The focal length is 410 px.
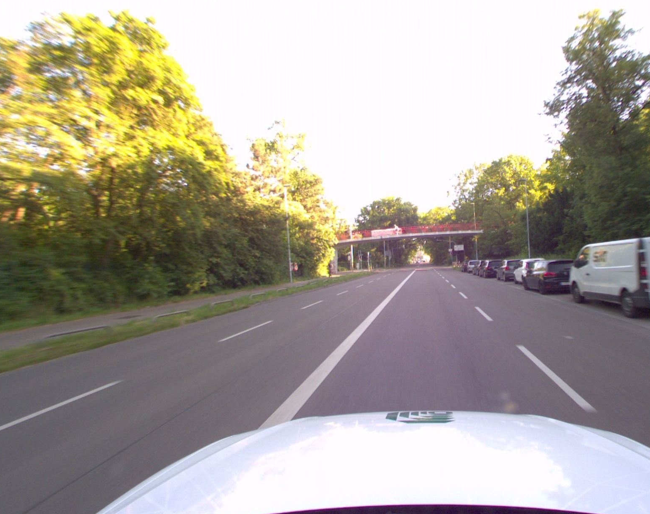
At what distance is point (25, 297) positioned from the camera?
1500cm

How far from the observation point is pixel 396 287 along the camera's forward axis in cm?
2208

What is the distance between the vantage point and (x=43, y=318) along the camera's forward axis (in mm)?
14896

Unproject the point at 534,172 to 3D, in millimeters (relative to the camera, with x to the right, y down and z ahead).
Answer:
(36023, -14376, 63993)

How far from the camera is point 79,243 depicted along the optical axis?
17288 millimetres

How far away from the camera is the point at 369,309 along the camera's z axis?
512 inches

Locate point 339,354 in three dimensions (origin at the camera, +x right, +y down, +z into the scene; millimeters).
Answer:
(298, 1593, 6852)

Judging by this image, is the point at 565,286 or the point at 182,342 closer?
the point at 182,342

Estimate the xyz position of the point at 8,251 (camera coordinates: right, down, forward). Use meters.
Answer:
(-10.40, -0.18, 16.66)

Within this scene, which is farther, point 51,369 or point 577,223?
point 577,223

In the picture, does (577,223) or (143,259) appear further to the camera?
(577,223)

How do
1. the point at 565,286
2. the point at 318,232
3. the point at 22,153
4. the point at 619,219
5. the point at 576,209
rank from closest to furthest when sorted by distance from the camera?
the point at 565,286 < the point at 22,153 < the point at 619,219 < the point at 576,209 < the point at 318,232

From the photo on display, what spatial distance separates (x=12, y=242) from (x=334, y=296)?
1176 cm

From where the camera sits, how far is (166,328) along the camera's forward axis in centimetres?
1306

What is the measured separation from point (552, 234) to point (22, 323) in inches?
1261

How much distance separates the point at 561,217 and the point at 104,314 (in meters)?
29.9

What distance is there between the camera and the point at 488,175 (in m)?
68.7

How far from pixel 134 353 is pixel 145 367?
71.6 inches

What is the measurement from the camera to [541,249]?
34.5 m

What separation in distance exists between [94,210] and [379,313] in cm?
1405

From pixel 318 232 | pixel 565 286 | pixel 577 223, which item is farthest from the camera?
pixel 318 232

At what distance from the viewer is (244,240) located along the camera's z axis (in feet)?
96.9

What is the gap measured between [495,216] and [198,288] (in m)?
39.9
